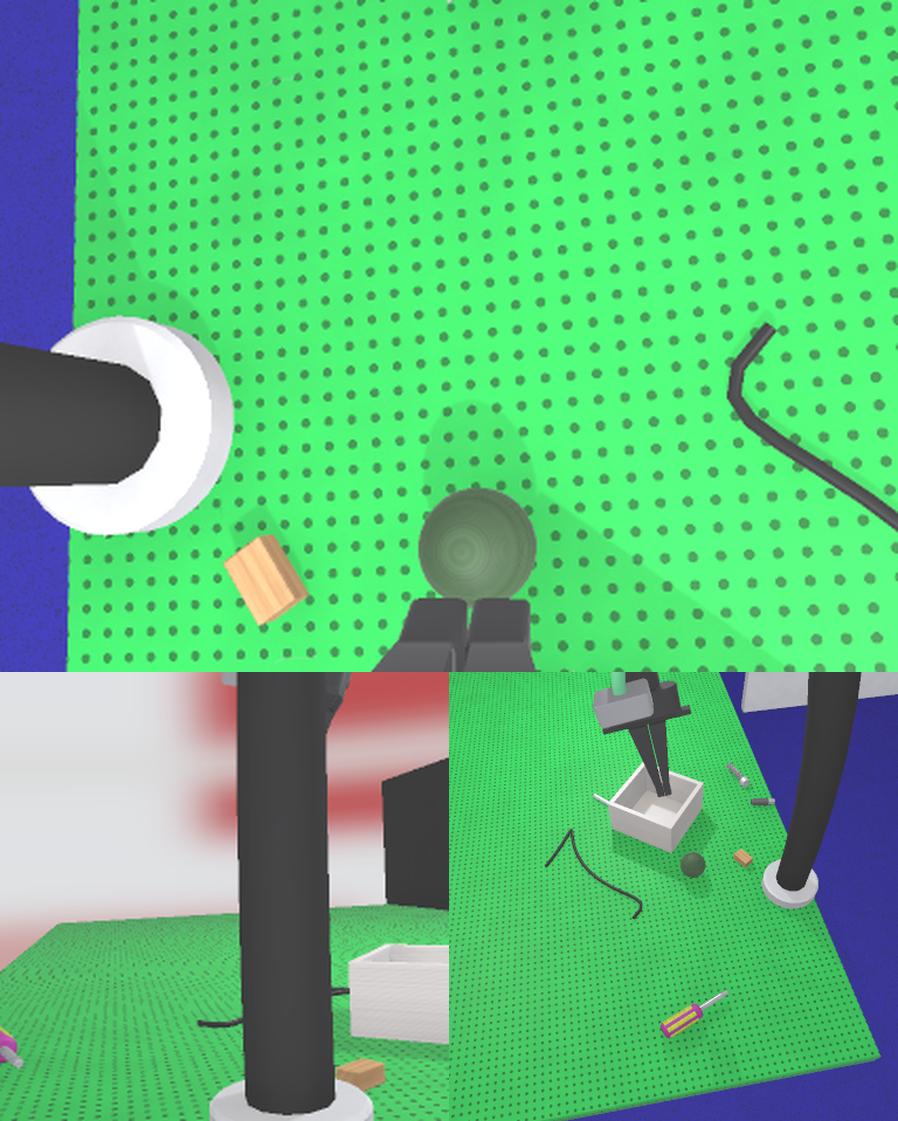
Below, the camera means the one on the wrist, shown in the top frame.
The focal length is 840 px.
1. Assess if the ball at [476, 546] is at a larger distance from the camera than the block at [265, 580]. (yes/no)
no
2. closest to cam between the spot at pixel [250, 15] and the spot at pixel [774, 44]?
the spot at pixel [774, 44]
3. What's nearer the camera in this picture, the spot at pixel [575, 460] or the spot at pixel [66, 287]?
the spot at pixel [575, 460]
